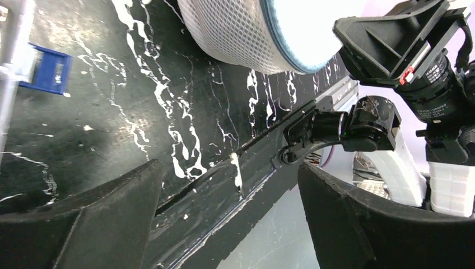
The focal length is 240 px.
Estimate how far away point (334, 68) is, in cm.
55.4
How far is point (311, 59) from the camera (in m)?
0.218
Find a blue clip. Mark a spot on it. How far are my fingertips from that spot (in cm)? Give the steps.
Where the fingertips would meet: at (229, 165), depth: about 14.9 cm
Blue clip: at (53, 68), depth: about 15.0 cm
Ahead = object depth - fingertip depth = 15.0 - 14.9 = 0.1 cm
Right of the fingertips: about -11.0 cm
Down from the fingertips: about -6.0 cm
Total distance = sqrt(ahead^2 + right^2 + down^2) = sqrt(0.1^2 + (-11.0)^2 + (-6.0)^2) = 12.5 cm
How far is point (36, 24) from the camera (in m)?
0.163
